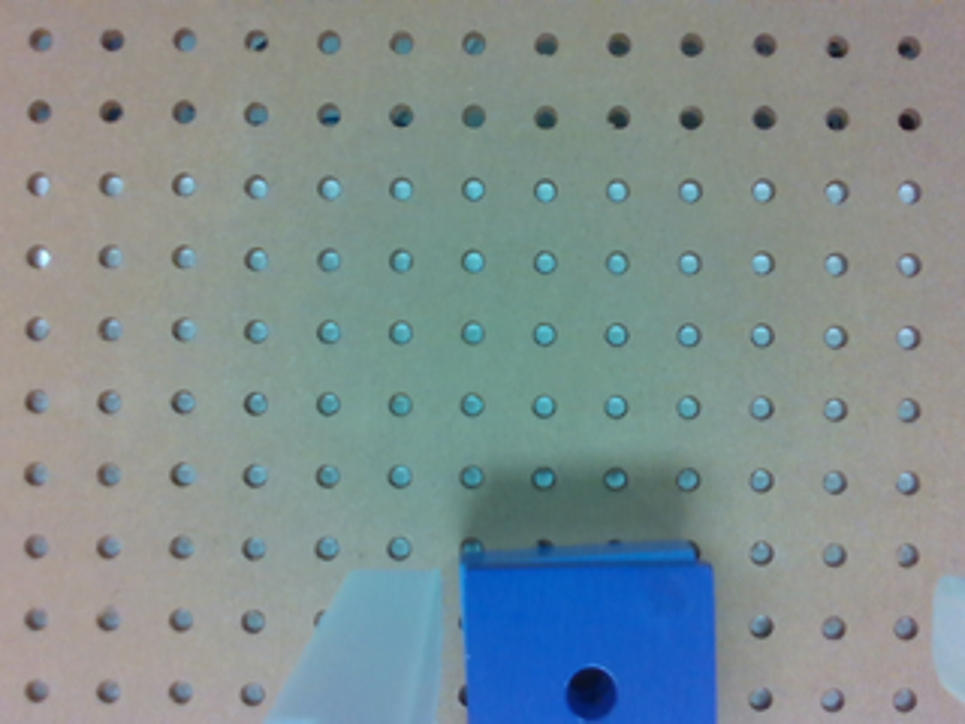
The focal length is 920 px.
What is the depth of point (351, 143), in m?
0.327
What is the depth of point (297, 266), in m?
0.328
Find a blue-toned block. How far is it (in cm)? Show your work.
Location: (580, 635)
Edge pixels: (465, 633), (713, 633)
Size in the image = 713 - 465 = 248 px
Physical size ≈ 7.9 cm
Distance = focal length × physical size / size in the image = 920 × 7.9 / 248 = 29.3 cm
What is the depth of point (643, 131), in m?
0.326
